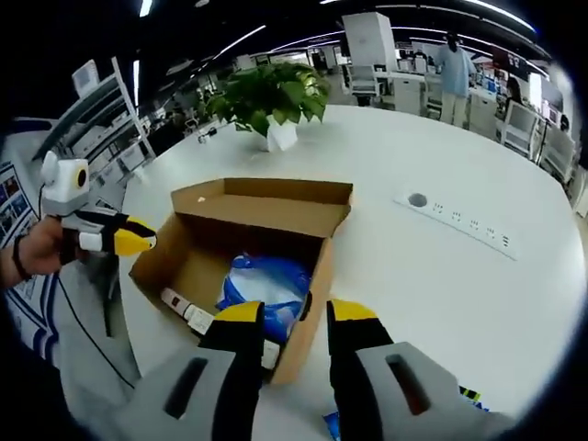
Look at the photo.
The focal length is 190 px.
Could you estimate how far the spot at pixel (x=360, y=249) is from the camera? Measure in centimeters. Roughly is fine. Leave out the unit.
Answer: 28
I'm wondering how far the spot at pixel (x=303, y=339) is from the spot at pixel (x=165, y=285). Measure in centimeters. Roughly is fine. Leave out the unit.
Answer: 29
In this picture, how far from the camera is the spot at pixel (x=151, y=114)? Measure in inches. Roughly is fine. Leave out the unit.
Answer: 160
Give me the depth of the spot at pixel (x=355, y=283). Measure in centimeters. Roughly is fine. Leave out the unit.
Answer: 24
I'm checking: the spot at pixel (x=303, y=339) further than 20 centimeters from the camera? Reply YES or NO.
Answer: NO
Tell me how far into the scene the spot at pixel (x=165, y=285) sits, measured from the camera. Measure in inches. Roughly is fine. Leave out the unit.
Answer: 11
